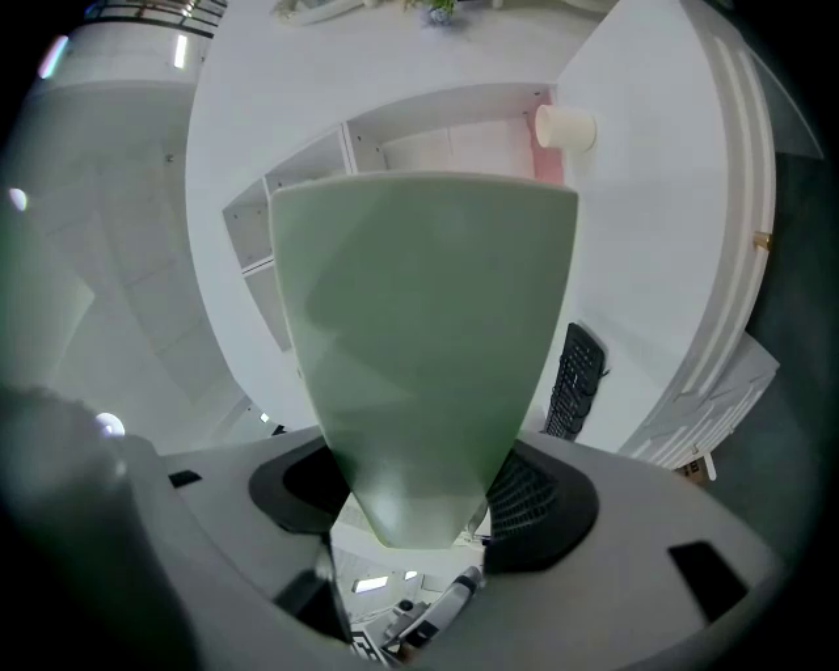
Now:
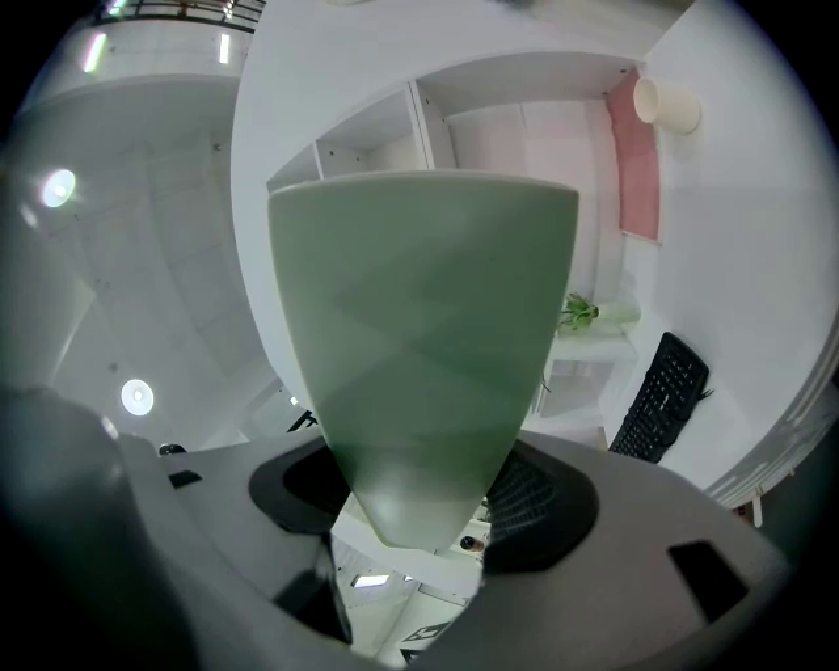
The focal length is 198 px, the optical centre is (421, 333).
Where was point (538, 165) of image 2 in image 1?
hidden
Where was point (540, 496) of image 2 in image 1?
on the gripper
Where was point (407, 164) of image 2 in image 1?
hidden
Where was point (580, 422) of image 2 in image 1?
hidden
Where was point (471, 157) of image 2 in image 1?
hidden
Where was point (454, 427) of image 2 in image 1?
moved
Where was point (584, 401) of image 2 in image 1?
hidden
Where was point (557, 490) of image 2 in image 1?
on the gripper
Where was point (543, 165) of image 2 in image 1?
hidden
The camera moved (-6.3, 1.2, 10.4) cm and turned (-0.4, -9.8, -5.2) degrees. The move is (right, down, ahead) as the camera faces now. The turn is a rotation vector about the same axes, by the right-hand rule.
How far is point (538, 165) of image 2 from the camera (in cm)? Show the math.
Same point in image 1: hidden, so can't triangulate
Depth ≈ 41.3 cm
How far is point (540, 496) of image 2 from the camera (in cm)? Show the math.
Same point in image 1: it moves with the camera, so can't triangulate
Depth ≈ 4.4 cm
